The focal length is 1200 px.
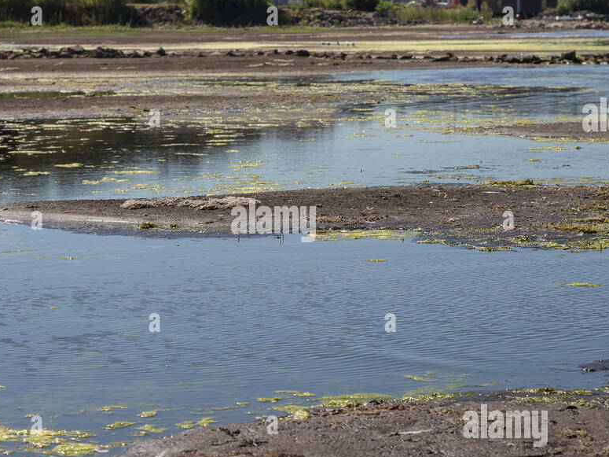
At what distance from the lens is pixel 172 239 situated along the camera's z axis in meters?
12.6

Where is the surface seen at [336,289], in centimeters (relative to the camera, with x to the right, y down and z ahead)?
(27, 51, 1024)

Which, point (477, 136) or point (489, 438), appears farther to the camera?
point (477, 136)

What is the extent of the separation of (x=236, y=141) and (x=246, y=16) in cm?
5761

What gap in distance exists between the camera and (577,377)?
25.0ft

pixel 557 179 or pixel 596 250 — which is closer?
pixel 596 250

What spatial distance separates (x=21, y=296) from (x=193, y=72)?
107 feet

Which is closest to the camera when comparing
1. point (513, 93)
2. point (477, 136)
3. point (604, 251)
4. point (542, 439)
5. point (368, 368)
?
point (542, 439)

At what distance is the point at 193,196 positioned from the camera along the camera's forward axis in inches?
587

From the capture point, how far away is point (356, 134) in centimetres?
2221

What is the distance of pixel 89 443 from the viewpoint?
648 centimetres

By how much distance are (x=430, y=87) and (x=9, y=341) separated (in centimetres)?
2801

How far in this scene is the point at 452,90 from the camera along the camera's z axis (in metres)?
34.2

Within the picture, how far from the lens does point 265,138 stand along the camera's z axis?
21.9 m

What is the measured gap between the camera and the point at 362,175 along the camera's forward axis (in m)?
16.8

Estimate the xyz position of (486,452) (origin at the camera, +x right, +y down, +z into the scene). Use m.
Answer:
(0.92, 1.13, 6.07)

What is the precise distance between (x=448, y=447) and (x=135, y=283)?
16.2ft

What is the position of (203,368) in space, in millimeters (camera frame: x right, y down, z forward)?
(-666, 926, 7934)

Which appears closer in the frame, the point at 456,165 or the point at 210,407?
the point at 210,407

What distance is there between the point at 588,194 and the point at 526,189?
76 centimetres

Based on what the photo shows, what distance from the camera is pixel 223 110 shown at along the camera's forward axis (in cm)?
2799

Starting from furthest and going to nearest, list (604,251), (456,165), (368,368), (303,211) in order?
(456,165)
(303,211)
(604,251)
(368,368)

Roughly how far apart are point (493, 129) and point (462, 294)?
1345 cm
